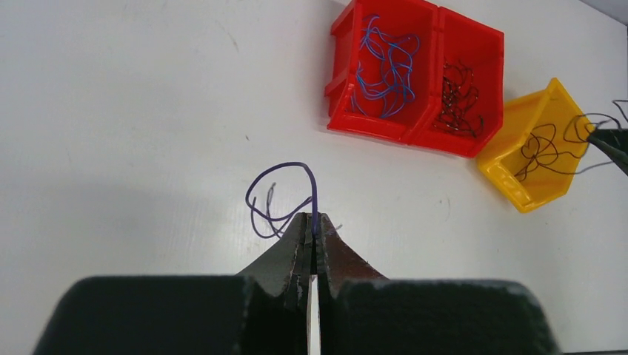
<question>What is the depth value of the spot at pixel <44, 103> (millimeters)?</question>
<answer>329 millimeters</answer>
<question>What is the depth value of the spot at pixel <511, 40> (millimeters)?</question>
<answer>579 millimeters</answer>
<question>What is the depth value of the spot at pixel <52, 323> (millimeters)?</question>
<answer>32 millimeters</answer>
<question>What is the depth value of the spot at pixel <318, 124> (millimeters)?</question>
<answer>431 millimeters</answer>
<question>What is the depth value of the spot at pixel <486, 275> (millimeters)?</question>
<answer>514 millimeters</answer>
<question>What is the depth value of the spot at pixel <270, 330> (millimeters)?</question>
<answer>47 millimeters</answer>
